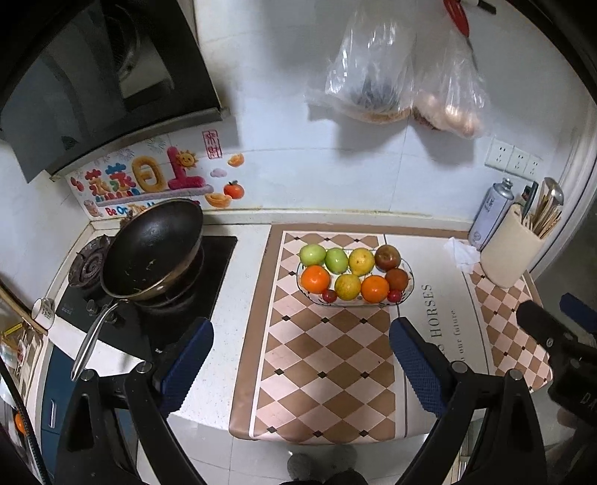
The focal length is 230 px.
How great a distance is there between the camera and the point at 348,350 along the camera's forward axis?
422 mm

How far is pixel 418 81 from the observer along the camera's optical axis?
302 mm

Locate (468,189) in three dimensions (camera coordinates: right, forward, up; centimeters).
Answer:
(49.1, 52.0, 18.8)

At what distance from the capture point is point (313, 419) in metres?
0.334

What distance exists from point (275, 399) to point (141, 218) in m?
0.574

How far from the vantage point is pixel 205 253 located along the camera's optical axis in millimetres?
607

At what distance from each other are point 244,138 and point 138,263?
0.427m

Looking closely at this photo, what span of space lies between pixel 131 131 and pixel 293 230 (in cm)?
52.1

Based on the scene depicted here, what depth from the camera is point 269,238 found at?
2.082 feet

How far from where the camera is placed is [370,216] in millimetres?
630

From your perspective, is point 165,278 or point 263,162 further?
point 263,162

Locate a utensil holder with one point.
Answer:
[511,250]

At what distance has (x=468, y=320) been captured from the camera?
429mm

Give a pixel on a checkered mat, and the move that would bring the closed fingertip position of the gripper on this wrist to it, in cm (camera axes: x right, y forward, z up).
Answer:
(328, 358), offset (5.7, 28.4, -17.1)

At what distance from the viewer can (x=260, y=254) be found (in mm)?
599

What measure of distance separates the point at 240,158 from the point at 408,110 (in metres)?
0.410

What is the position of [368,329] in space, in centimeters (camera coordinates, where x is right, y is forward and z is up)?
(14.3, 44.7, -16.0)

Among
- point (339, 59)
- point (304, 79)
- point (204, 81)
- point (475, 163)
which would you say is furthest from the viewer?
point (475, 163)

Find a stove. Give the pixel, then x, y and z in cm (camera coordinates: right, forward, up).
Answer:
(185, 284), at (-25.7, 46.6, -7.0)

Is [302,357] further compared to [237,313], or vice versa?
[237,313]
